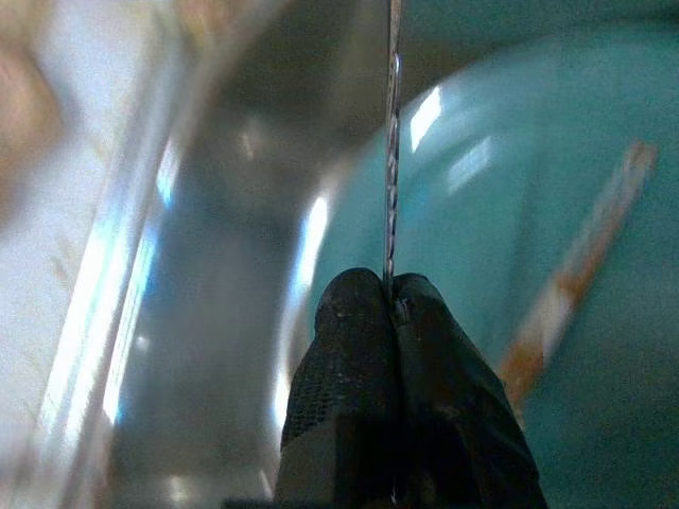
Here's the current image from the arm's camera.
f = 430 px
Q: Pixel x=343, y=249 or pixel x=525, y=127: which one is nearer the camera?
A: It's pixel x=525, y=127.
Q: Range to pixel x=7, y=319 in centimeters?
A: 35.1 cm.
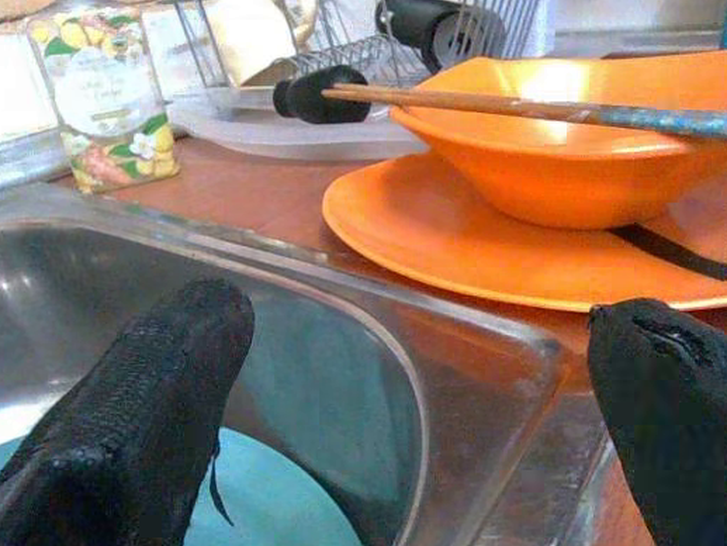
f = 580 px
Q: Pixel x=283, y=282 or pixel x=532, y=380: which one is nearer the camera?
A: It's pixel x=532, y=380.
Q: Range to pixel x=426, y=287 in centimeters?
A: 24.3 cm.
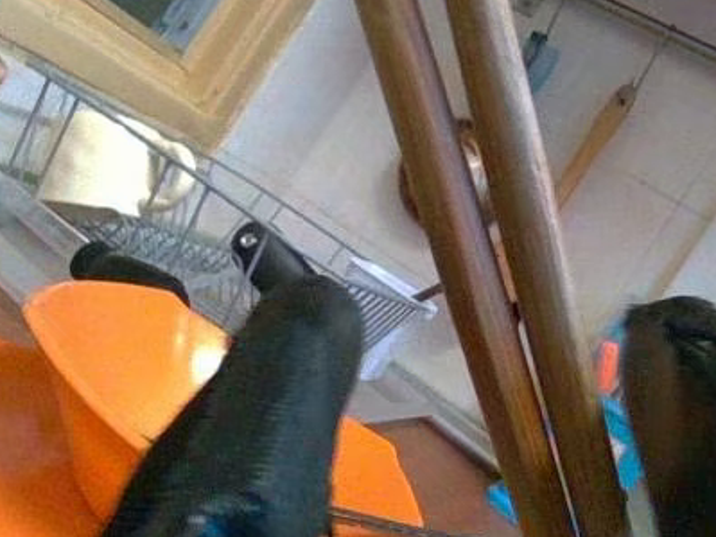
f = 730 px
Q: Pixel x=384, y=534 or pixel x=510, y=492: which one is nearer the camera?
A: It's pixel x=510, y=492.
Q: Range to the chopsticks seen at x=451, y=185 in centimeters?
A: 8.1 cm.
